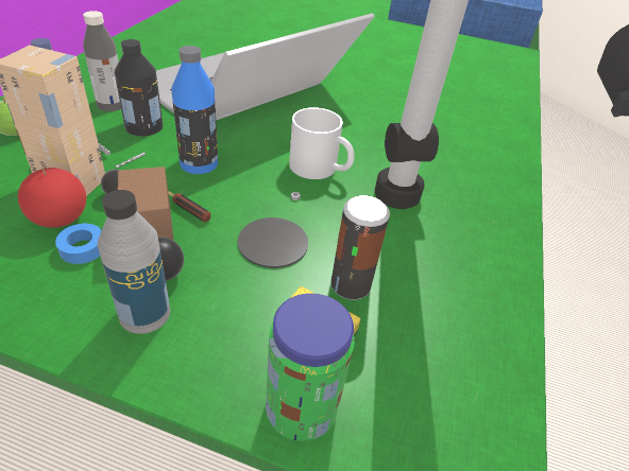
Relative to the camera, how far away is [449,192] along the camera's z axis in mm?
819

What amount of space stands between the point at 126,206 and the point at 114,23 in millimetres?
1175

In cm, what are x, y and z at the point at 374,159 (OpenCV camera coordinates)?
(10.7, -13.5, 87.2)

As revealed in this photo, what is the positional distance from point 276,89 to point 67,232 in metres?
0.496

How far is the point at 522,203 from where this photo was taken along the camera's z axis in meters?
0.816

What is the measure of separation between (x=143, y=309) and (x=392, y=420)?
29.2cm

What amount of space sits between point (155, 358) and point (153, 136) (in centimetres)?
46.3

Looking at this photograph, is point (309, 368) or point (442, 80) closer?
point (309, 368)

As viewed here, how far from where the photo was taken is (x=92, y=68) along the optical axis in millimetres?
856

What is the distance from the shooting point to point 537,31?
145.9 centimetres

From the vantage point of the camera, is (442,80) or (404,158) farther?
(404,158)

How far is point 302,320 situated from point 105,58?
0.678 meters

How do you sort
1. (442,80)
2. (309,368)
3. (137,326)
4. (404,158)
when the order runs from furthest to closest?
(404,158), (442,80), (137,326), (309,368)

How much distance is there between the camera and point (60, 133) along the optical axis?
639 millimetres

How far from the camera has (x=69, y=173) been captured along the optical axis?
2.161ft

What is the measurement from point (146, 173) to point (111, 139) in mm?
231

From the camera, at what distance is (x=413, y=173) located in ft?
2.449

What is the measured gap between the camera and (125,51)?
2.547ft

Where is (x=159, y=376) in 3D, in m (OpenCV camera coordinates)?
(-0.166, 0.152, 0.524)

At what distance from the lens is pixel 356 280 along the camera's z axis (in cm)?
59.8

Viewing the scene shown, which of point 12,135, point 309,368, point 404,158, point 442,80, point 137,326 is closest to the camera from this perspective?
point 309,368

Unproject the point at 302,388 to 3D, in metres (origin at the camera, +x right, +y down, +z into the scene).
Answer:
(-0.010, 0.130, 0.415)
